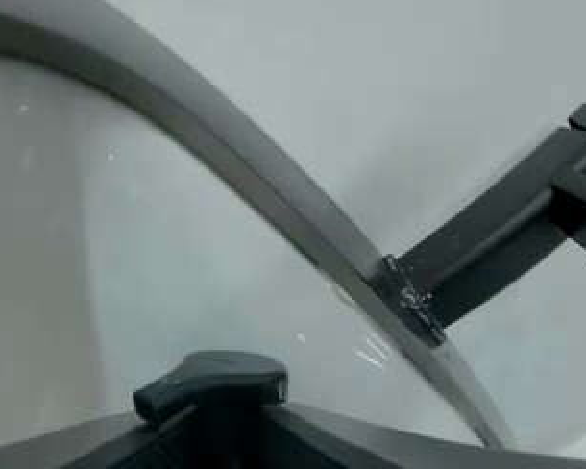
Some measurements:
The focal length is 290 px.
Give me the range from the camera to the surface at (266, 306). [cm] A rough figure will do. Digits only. 12
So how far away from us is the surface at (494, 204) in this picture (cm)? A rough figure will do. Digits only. 17
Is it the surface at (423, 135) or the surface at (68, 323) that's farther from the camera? surface at (423, 135)
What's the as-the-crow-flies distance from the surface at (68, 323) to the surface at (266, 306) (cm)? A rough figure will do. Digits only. 9
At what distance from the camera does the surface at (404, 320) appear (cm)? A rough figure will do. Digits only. 15
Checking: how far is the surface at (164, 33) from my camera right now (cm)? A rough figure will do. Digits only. 17
